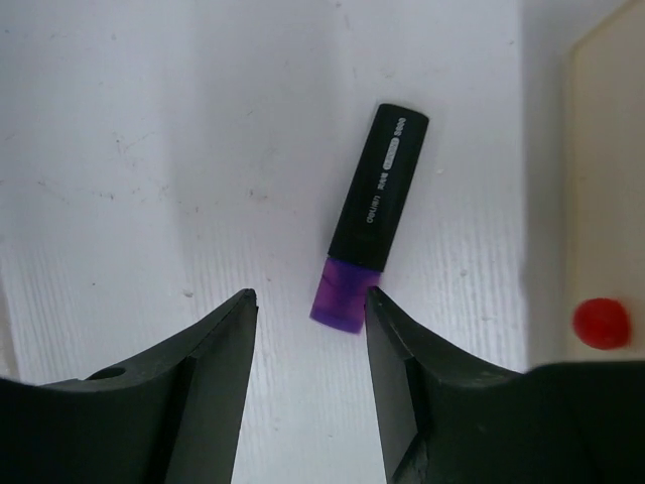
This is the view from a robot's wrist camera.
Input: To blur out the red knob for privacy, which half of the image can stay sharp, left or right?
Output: left
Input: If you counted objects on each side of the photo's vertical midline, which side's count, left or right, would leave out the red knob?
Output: left
